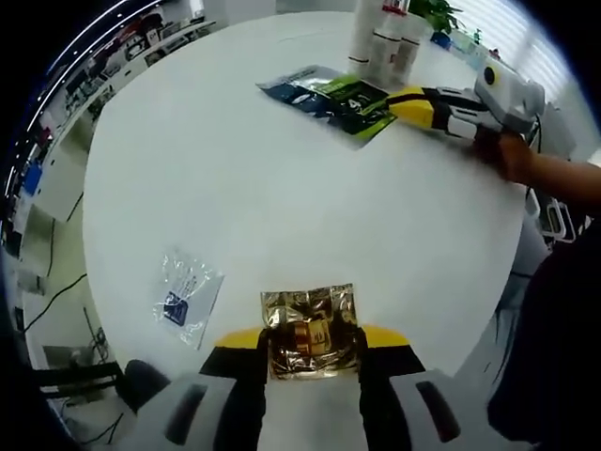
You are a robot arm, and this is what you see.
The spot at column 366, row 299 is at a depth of 12.7 centimeters.
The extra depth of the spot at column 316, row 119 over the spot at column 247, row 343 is 9.0 centimeters.
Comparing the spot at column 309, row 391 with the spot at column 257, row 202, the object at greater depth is the spot at column 257, row 202.
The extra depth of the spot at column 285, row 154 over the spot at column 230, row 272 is 3.0 centimeters.
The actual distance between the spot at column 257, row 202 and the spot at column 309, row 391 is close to 14.3 centimeters.
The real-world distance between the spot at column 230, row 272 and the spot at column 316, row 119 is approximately 16.3 centimeters.
